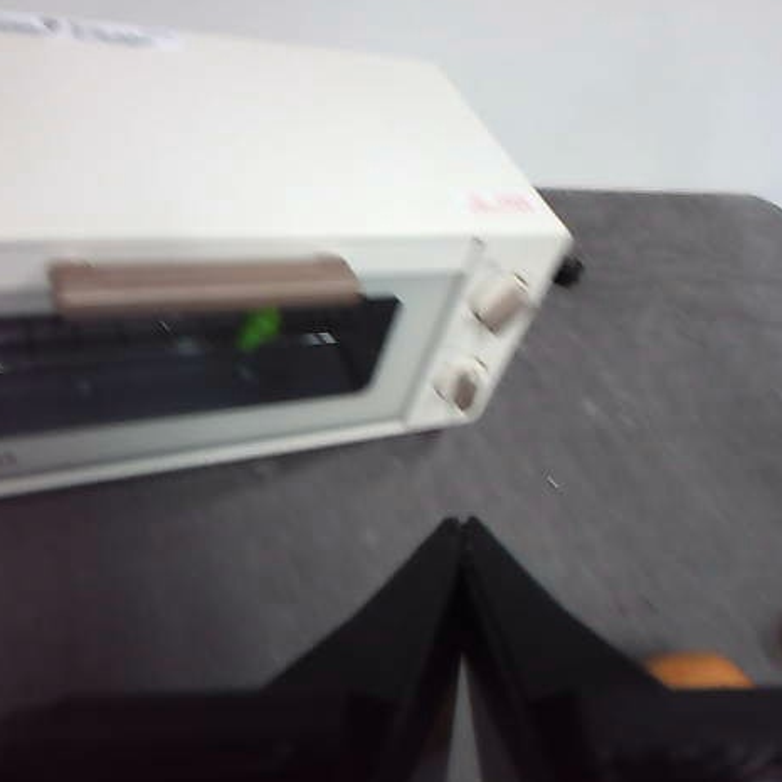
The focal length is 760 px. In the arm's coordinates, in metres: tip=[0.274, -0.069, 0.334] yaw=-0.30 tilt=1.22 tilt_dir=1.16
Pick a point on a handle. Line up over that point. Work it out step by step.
Handle: at (86, 288)
Where the gripper would land: below the image
Gap right in the image ≈ -0.128 m
Gap up in the image ≈ 0.193 m
Image right, in the arm's axes = (cos(yaw), sin(yaw)) = (cos(-0.30), sin(-0.30)) = (0.955, -0.296)
Image up, in the arm's axes = (-sin(yaw), cos(yaw)) = (0.296, 0.955)
Move = gap right × image right + gap up × image up = -0.128 × (0.955, -0.296) + 0.193 × (0.296, 0.955) = (-0.065, 0.222) m
Target = tip + move = (0.274, -0.069) + (-0.065, 0.222) = (0.209, 0.153) m
Length of the move = √((-0.065)² + 0.222²) = 0.231 m
Already lined up (within 0.02 m)? 0.231 ≥ 0.02, so no
